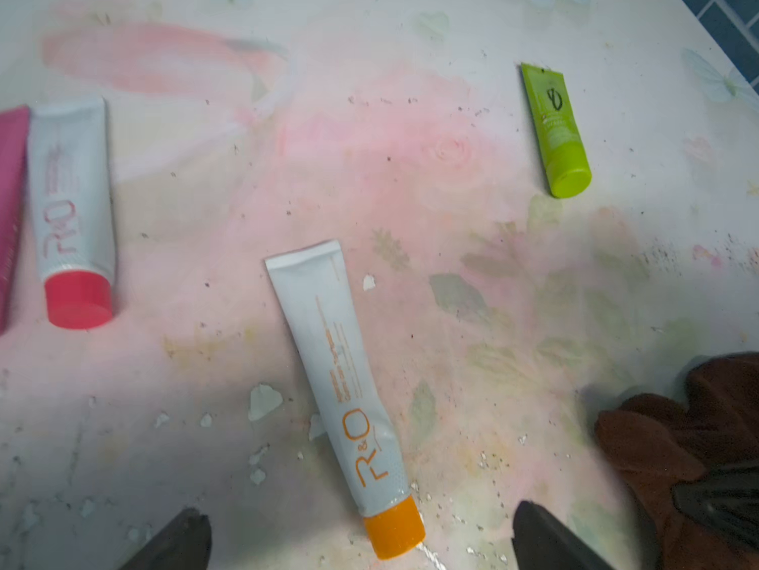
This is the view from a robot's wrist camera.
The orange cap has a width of 2.7 cm.
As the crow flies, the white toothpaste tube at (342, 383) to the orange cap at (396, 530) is 7.7 cm.
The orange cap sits 16.9 cm from the camera.
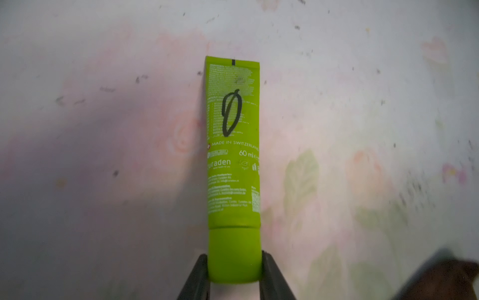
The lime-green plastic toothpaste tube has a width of 3.1 cm.
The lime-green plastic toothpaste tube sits 9.8 cm from the camera.
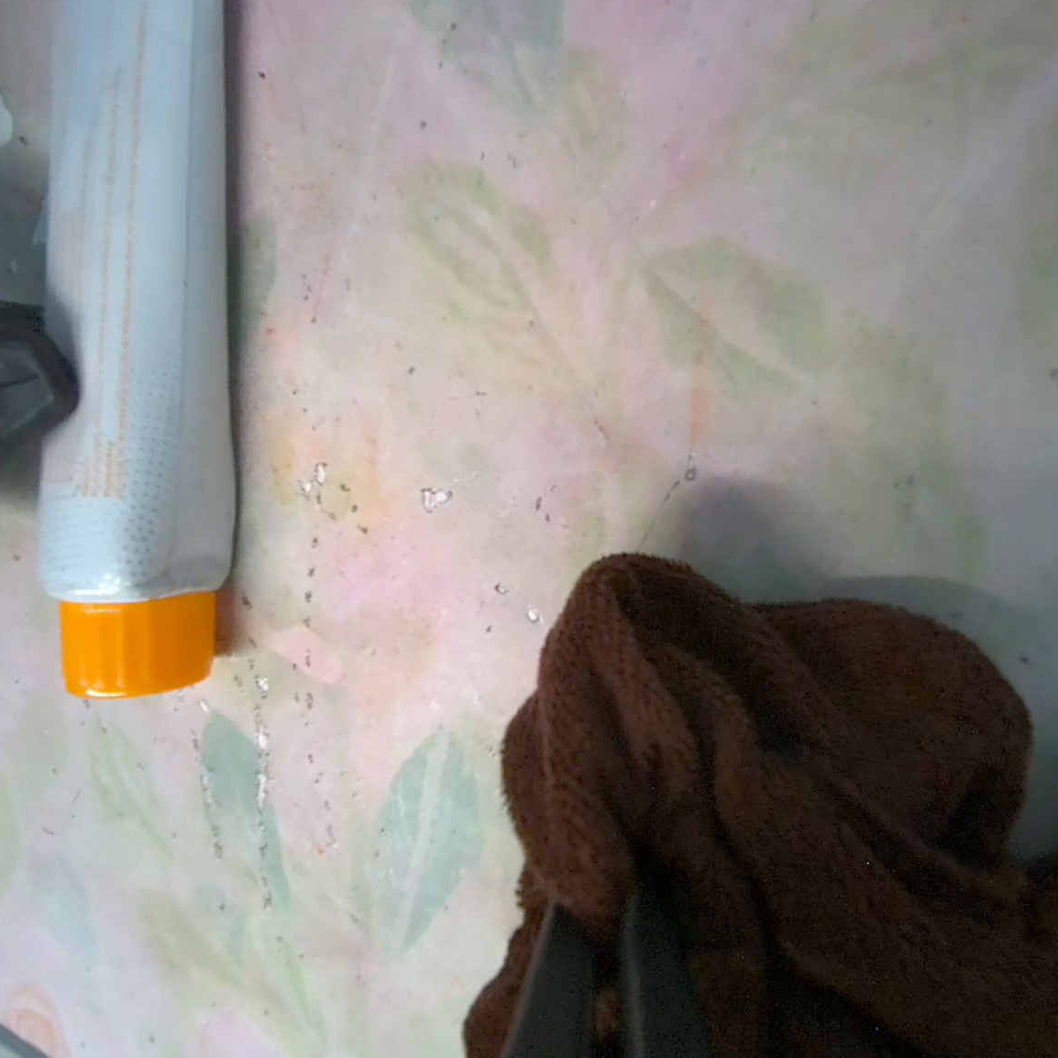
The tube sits 13.3 cm from the camera.
